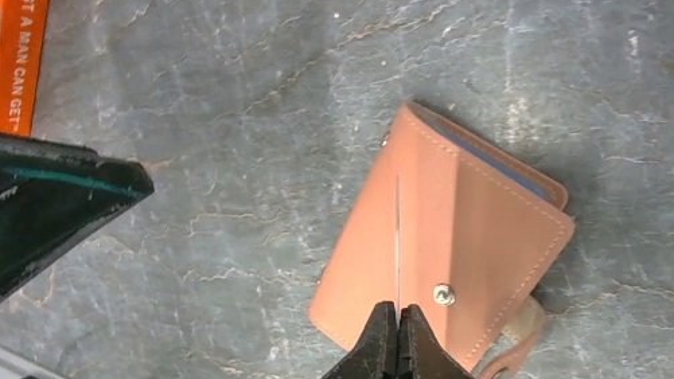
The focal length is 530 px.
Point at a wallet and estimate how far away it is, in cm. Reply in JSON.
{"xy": [456, 227], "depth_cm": 19.5}
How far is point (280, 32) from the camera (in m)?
0.231
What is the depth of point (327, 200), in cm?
24.2
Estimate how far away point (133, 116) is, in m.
0.293
